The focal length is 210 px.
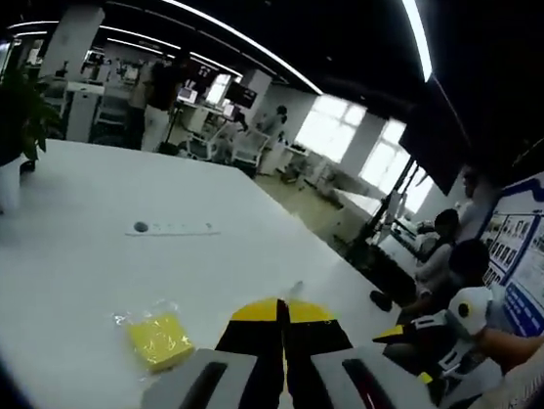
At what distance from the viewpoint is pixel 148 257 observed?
400 millimetres

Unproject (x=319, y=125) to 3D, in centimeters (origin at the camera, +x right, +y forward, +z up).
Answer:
(131.3, 535.9, 218.6)

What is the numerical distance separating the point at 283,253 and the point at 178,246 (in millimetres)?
343

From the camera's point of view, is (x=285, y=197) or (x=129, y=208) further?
(x=285, y=197)

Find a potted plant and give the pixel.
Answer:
(6, 134)

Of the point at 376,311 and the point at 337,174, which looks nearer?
the point at 376,311

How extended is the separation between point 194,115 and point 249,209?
4753 mm

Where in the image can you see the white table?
(84,259)

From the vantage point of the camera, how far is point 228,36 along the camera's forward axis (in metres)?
3.824

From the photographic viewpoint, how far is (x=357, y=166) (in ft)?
15.361

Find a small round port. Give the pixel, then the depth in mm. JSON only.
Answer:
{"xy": [141, 228], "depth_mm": 464}

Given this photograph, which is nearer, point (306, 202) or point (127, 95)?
point (127, 95)

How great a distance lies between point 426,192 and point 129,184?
474.9cm

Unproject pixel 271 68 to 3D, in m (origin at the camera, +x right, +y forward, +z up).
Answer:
(-0.081, 5.313, 4.086)

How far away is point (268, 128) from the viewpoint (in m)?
3.627

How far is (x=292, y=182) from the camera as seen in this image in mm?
4934

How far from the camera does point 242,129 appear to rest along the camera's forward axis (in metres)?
3.143

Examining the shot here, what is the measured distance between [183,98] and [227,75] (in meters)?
3.723

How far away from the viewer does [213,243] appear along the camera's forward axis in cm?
56.6

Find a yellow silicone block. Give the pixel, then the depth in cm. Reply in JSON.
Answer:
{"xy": [159, 341], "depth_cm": 22.1}

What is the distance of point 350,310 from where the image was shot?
529 millimetres
